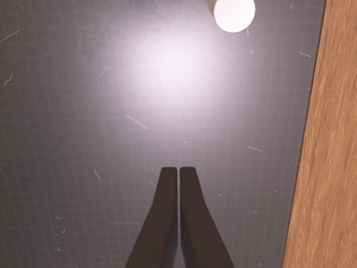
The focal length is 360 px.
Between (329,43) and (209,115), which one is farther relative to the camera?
(329,43)

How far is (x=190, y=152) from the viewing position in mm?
276

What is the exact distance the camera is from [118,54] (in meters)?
0.239

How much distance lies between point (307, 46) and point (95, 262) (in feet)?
0.836

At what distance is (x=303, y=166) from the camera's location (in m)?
1.092

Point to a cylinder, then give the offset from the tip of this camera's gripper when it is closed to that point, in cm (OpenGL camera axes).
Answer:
(232, 13), offset (2.9, 8.4, -7.0)

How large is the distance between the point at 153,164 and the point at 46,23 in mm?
125

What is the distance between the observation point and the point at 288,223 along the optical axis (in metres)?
0.312

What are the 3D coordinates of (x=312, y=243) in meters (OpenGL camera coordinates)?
(0.463, -0.378, -1.242)

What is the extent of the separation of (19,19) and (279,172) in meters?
0.217

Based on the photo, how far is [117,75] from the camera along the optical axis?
0.806 feet

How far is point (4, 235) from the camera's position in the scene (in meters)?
0.310

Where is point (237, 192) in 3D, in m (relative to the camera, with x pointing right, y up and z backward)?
(0.049, -0.048, -0.295)

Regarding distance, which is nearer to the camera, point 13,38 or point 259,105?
point 13,38

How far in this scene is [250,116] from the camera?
263 millimetres

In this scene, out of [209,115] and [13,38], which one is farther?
[209,115]

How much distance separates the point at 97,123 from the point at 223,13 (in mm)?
122

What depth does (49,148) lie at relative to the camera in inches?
10.67
